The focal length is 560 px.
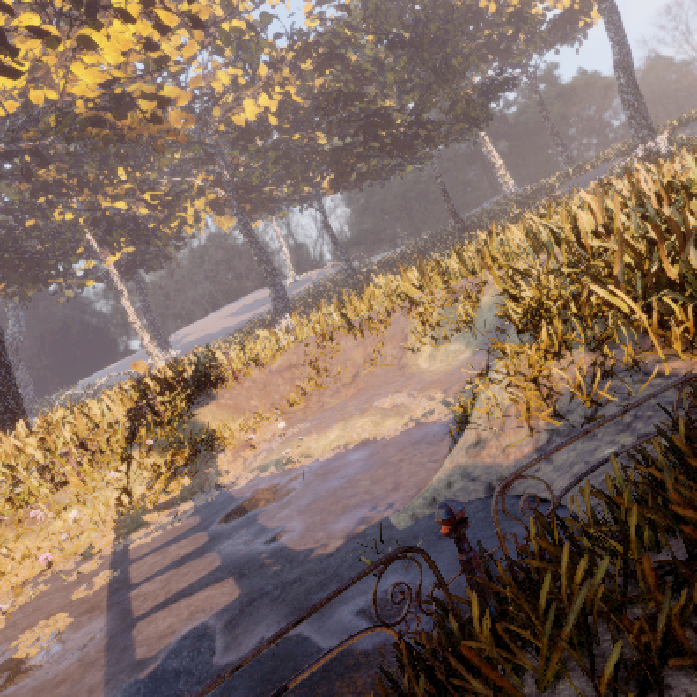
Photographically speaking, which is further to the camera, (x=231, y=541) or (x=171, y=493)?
(x=171, y=493)

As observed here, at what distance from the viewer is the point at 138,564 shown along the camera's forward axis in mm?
9261

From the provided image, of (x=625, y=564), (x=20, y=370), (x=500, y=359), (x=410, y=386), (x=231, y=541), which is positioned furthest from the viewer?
(x=20, y=370)

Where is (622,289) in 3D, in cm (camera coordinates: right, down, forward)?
(324, -70, 626)

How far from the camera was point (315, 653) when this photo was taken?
483 centimetres

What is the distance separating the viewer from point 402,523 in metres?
6.40

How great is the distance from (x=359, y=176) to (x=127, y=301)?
21710 mm

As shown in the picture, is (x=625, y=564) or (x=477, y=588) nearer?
(x=625, y=564)

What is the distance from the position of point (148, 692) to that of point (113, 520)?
667 cm

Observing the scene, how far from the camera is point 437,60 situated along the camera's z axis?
122 ft

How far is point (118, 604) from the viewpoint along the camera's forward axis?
7.94 meters

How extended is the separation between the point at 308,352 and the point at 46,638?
9088 mm

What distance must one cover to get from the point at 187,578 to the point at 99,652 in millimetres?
1230

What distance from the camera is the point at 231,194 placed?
47798 millimetres

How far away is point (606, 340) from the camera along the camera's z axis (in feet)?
20.4

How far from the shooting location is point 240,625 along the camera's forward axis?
19.3ft

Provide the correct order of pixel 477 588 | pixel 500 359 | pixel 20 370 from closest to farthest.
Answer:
1. pixel 477 588
2. pixel 500 359
3. pixel 20 370

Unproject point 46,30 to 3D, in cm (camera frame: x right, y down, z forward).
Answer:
(-931, -1000, 1796)

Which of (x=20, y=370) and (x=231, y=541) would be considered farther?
(x=20, y=370)

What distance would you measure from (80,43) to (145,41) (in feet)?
7.67

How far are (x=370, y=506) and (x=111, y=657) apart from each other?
3.10 m

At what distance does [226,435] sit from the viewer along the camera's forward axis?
13.8m

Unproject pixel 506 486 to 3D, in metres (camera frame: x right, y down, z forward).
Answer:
(0.83, 0.70, 2.91)
